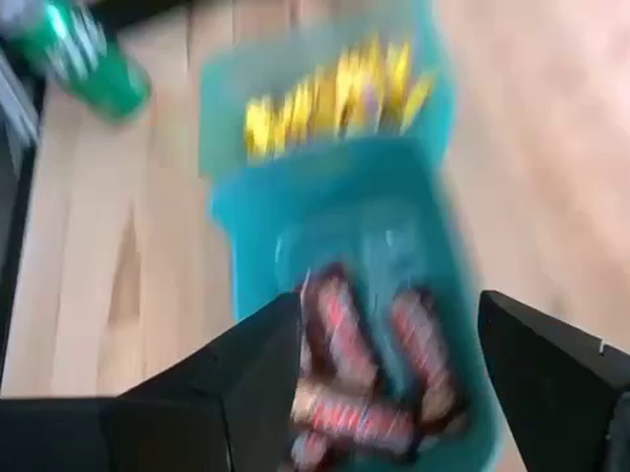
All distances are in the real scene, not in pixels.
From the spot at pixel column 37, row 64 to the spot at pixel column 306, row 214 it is 270 millimeters.
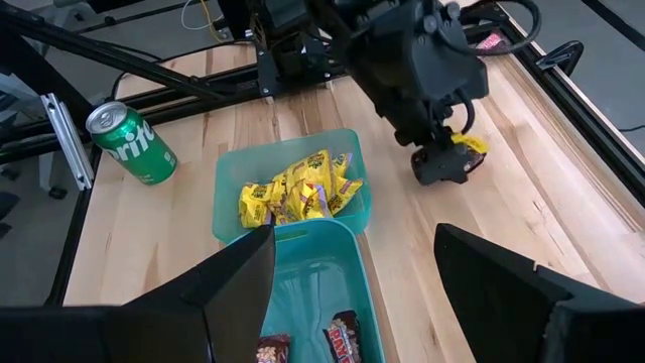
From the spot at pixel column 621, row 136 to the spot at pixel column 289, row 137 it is 452 millimeters.
